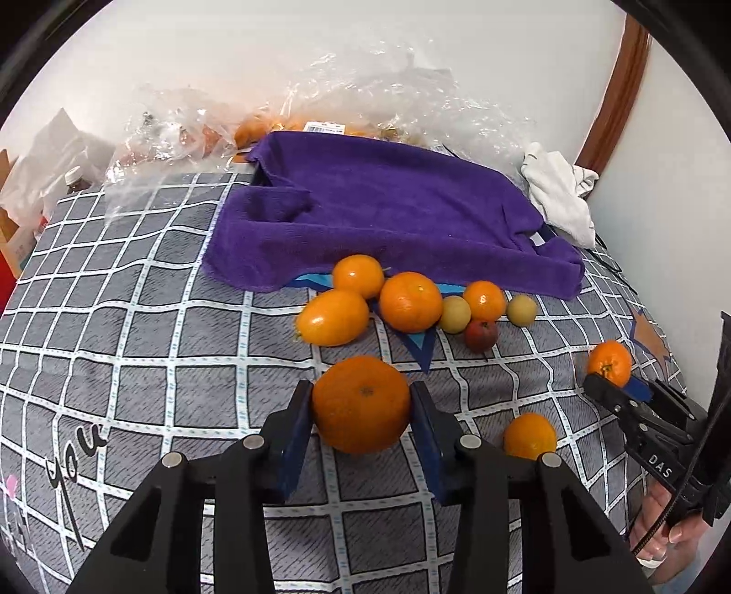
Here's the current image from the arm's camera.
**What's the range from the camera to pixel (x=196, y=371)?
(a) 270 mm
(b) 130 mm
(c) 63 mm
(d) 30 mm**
(b)

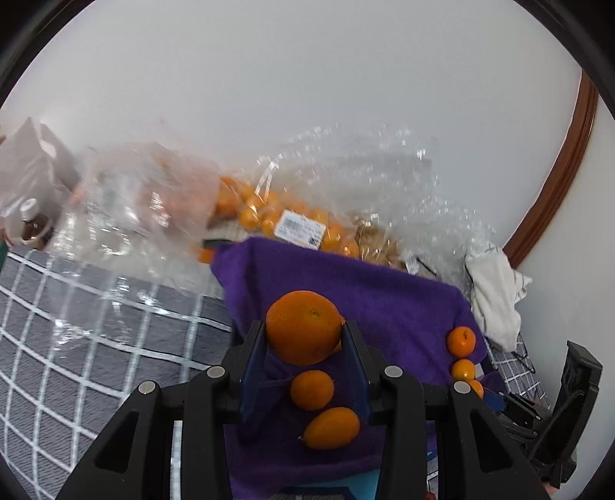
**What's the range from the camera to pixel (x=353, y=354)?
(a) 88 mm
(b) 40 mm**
(a)

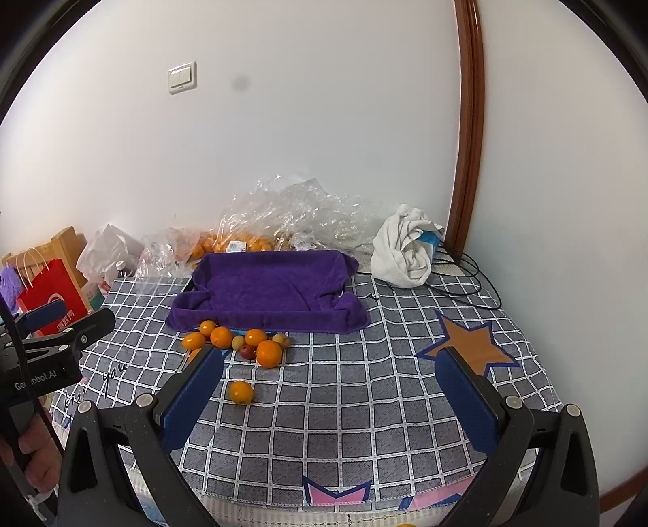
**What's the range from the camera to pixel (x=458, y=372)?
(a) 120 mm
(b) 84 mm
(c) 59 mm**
(b)

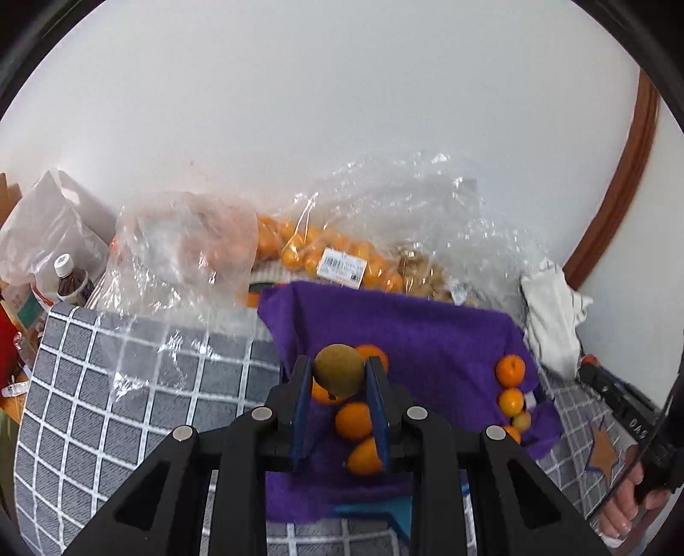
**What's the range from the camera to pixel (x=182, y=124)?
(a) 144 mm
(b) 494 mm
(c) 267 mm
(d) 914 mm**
(c)

